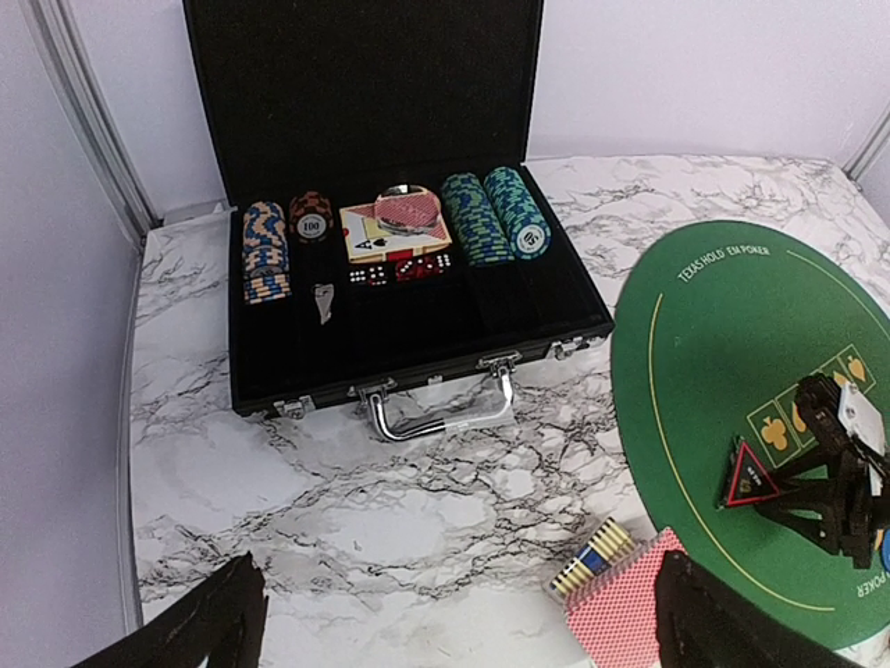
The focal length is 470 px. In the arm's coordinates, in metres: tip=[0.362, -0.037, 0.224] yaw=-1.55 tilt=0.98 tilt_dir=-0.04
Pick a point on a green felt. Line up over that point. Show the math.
Green felt: at (715, 341)
Spot straight below the gripper: (430, 596)
Error right in the image ~ 0.266 m
Error up in the image ~ 0.205 m
Image right, in the arm's axes = (cos(yaw), sin(yaw)) = (cos(-1.55), sin(-1.55)) = (0.021, -1.000)
Image up, in the arm's axes = (-sin(yaw), cos(yaw)) = (1.000, 0.021)
Move = error right * image right + error up * image up = 0.266 * (0.021, -1.000) + 0.205 * (1.000, 0.021) = (0.211, -0.262) m
New position = tip + move = (0.362, -0.037) + (0.211, -0.262) = (0.573, -0.299) m
Length of the move = sqrt(0.211**2 + (-0.262)**2) = 0.336 m
Already lined up (within 0.02 m)? 0.336 >= 0.02, so no
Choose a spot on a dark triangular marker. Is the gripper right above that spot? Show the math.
Dark triangular marker: at (753, 486)
Spot straight below the gripper: (430, 596)
Error right in the image ~ 0.261 m
Error up in the image ~ 0.062 m
Image right, in the arm's axes = (cos(yaw), sin(yaw)) = (cos(-1.55), sin(-1.55)) = (0.021, -1.000)
Image up, in the arm's axes = (-sin(yaw), cos(yaw)) = (1.000, 0.021)
Move = error right * image right + error up * image up = 0.261 * (0.021, -1.000) + 0.062 * (1.000, 0.021) = (0.067, -0.260) m
New position = tip + move = (0.362, -0.037) + (0.067, -0.260) = (0.429, -0.297) m
Length of the move = sqrt(0.067**2 + (-0.260)**2) = 0.268 m
Lined up (within 0.02 m)? 0.268 >= 0.02, so no
